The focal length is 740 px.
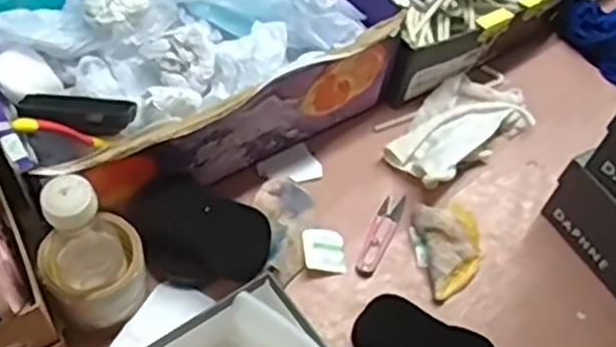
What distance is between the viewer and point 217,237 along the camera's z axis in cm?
67.7

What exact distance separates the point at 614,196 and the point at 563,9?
0.295m

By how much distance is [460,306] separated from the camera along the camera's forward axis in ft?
2.348

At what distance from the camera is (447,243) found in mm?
731

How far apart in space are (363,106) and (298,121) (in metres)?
0.096

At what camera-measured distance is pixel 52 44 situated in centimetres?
71.4

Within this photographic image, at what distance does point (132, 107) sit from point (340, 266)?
255mm

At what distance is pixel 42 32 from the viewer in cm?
71.3

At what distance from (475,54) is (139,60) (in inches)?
14.46

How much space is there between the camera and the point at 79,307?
2.009 ft

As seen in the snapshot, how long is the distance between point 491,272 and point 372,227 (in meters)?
0.125

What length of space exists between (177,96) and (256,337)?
0.767 ft

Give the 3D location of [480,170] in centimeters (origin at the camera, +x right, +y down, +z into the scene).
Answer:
(18.2, -0.2, 81.0)

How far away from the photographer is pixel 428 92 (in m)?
0.847

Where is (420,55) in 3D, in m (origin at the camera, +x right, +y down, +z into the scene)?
(0.118, -0.126, 0.814)

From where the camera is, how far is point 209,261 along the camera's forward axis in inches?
26.63

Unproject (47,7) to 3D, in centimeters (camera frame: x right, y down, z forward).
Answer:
(-28.8, -18.2, 79.6)

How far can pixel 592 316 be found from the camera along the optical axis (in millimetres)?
735
